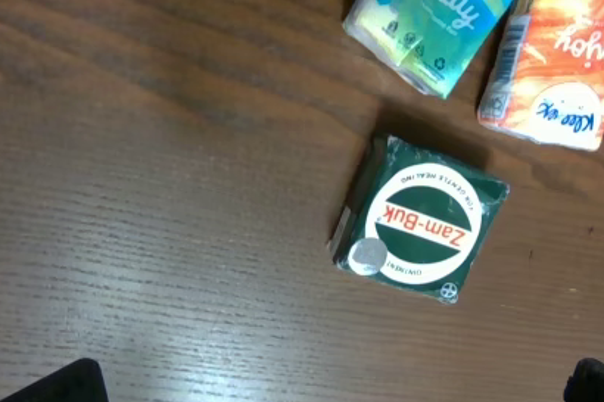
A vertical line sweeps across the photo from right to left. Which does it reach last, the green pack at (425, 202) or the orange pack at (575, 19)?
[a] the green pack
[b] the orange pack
a
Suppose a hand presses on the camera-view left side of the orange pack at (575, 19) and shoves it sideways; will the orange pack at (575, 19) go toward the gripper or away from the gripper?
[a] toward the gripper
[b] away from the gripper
b
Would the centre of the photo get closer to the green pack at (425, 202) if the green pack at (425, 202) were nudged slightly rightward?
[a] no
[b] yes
a
